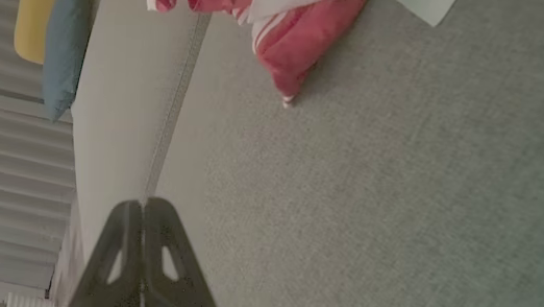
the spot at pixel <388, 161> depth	0.196 m
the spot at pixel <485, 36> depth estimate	0.175 m
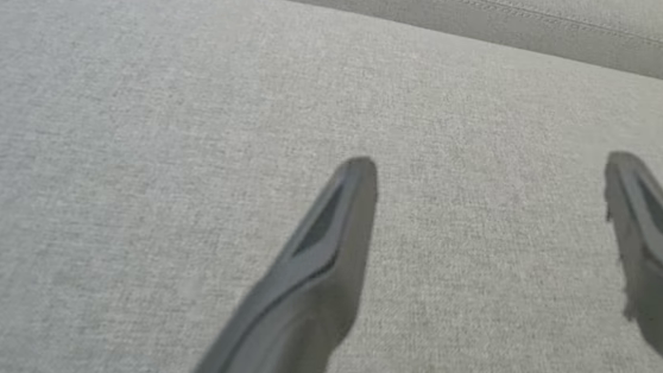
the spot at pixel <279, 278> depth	0.083 m
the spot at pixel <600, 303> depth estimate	0.198 m
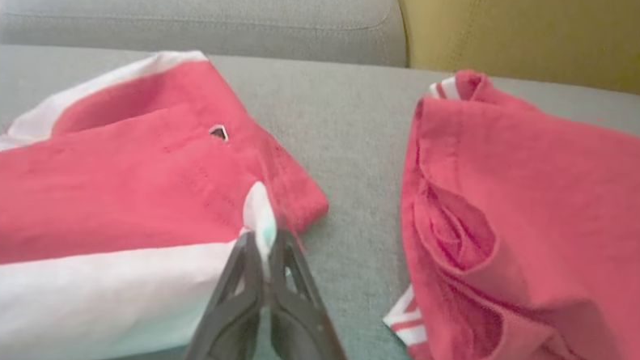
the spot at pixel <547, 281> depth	0.137 m
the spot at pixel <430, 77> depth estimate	0.335 m
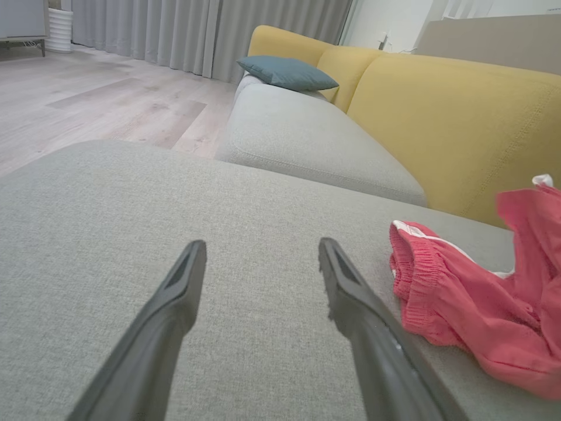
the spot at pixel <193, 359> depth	0.186 m
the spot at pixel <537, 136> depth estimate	0.627 m
